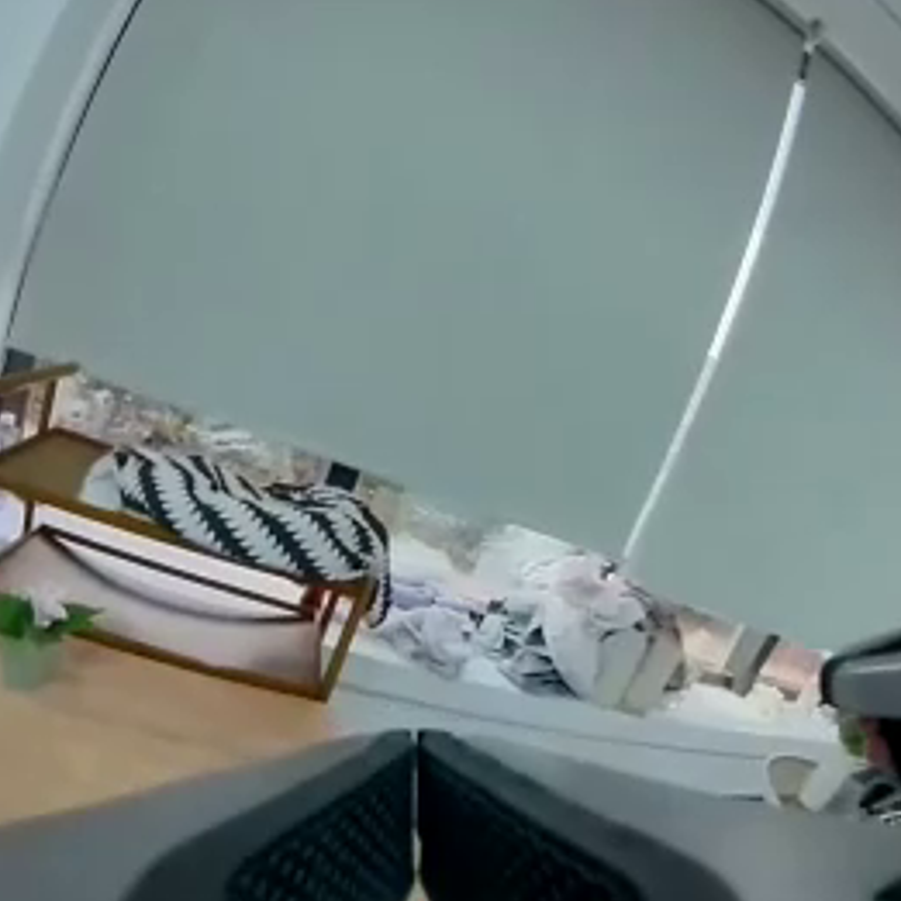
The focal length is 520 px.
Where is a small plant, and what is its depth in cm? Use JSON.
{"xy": [39, 616], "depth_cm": 57.3}
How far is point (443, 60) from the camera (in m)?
1.04
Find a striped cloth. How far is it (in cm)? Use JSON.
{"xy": [315, 536], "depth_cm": 77.5}
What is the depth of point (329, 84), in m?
1.03
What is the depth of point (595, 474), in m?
1.35
